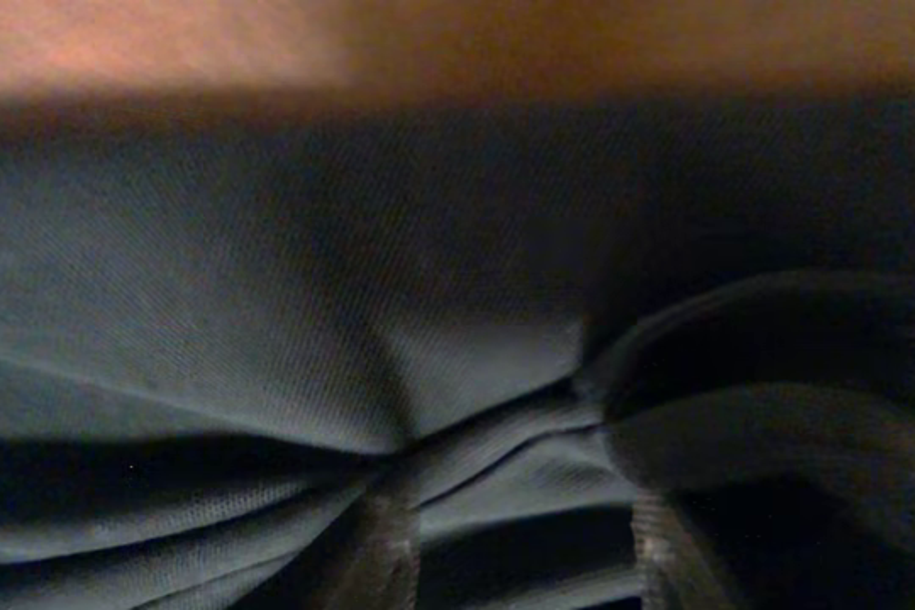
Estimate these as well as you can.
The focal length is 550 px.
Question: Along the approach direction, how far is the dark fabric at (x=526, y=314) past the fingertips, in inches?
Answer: About 0.8 inches.

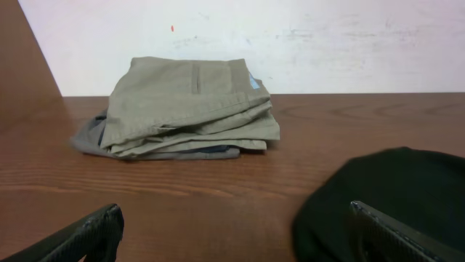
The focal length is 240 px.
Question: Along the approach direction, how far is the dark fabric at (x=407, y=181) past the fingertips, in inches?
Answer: About 6.3 inches.

